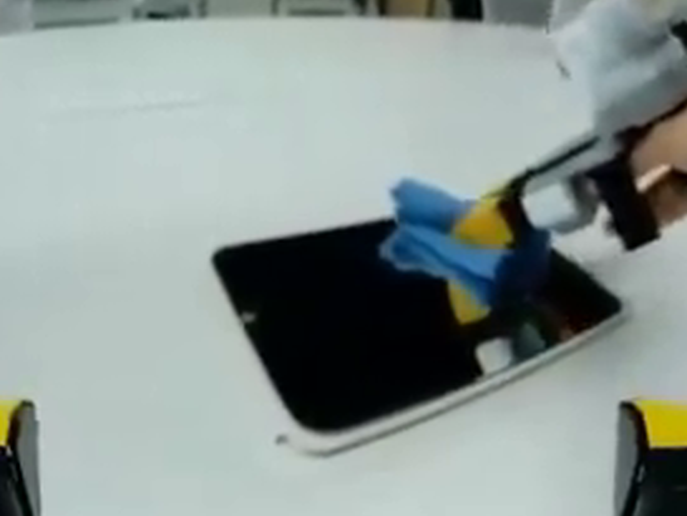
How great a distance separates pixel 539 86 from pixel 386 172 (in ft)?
1.673

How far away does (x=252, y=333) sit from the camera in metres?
0.279

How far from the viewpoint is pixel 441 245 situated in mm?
353

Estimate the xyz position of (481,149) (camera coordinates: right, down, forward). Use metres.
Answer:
(0.149, -0.112, 0.552)

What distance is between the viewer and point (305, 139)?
20.78 inches

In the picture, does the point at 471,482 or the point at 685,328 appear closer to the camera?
the point at 471,482

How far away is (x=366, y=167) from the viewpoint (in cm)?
48.5

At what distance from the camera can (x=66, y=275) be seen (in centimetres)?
30.4

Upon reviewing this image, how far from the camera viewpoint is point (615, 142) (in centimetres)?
25.7

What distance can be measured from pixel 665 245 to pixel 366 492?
0.346 m

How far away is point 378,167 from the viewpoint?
19.18 inches

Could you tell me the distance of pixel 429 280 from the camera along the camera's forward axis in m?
0.335

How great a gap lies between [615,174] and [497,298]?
0.106 meters

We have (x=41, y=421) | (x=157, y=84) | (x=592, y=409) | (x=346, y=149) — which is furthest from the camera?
(x=157, y=84)

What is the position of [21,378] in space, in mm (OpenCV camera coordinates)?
(-159, 67, 230)

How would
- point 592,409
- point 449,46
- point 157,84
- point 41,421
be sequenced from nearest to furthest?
point 41,421, point 592,409, point 157,84, point 449,46

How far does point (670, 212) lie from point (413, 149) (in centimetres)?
29.9

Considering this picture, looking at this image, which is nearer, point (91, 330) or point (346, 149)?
point (91, 330)

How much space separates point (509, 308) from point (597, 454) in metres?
0.112

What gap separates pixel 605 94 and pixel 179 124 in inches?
16.80

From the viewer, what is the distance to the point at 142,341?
0.269 metres

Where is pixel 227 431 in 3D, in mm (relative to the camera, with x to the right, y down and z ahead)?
(-51, 80, 230)

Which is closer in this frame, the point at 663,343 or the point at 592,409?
the point at 592,409
